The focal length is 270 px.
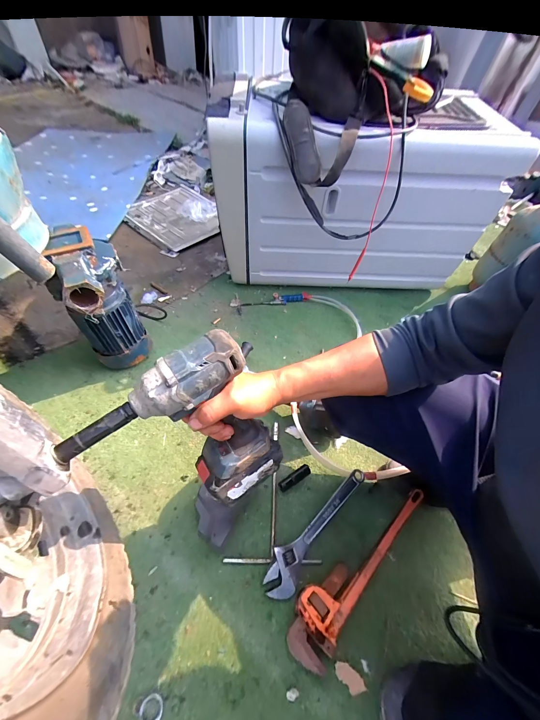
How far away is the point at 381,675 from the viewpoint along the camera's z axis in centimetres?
43.2

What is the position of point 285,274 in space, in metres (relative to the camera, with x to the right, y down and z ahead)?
(0.055, -0.307, 0.979)

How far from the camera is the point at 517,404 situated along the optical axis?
255 mm

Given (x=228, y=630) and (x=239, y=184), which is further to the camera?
(x=239, y=184)

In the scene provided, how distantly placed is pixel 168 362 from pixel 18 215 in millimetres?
439

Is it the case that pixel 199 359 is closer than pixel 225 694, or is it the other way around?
pixel 199 359

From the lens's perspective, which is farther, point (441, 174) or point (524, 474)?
point (441, 174)

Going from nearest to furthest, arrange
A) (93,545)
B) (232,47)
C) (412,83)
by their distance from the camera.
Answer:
(93,545) → (412,83) → (232,47)

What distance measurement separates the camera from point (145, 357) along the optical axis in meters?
0.779

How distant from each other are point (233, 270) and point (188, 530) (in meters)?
0.794

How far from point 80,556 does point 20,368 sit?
61.7 cm

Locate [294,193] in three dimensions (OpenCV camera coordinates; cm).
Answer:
(6.7, -44.8, 73.5)

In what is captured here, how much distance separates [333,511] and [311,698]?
0.837ft

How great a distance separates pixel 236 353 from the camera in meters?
0.307

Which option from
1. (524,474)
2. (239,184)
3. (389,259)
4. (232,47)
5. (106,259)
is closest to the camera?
(524,474)

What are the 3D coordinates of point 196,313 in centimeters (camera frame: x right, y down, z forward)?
(-25.9, -16.3, 96.8)

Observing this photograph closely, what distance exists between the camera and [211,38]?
1.847 meters

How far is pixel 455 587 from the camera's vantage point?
0.534m

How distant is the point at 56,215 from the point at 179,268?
0.707m

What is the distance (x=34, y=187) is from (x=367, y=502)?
2.073 m

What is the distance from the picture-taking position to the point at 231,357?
0.305 meters

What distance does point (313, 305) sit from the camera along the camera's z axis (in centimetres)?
100.6

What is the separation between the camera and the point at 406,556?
545mm
